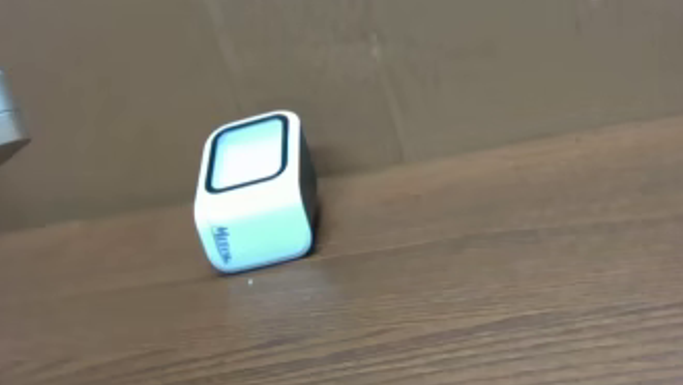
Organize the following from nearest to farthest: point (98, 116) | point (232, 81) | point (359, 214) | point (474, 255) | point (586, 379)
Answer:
point (586, 379) < point (474, 255) < point (359, 214) < point (232, 81) < point (98, 116)

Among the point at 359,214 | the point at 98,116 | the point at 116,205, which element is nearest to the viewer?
the point at 359,214

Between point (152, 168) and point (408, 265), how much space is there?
368mm

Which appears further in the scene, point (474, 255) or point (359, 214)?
point (359, 214)

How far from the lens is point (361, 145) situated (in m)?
0.658

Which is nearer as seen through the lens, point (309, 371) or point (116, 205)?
point (309, 371)

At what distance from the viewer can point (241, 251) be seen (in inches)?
21.16

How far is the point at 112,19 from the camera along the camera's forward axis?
0.664m

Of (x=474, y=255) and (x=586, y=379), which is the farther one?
(x=474, y=255)

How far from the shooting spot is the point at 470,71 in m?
0.595

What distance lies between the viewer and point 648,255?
40.6 cm

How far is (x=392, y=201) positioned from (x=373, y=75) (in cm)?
12.2

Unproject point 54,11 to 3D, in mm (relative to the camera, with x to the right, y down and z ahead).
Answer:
(-283, -179, 677)

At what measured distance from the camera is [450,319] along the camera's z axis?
41.2cm

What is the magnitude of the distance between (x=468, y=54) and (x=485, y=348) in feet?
0.978

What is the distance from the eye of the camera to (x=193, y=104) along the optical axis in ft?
2.250

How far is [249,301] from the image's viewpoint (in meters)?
0.505

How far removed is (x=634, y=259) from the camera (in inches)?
16.07

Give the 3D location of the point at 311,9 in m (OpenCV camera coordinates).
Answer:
(-0.026, -0.164, 0.606)

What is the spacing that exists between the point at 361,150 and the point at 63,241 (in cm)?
34.6

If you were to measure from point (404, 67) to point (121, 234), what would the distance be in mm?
342

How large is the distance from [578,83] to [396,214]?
196 mm

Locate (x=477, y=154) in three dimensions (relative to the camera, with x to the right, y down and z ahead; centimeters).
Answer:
(12.6, -3.5, 61.5)
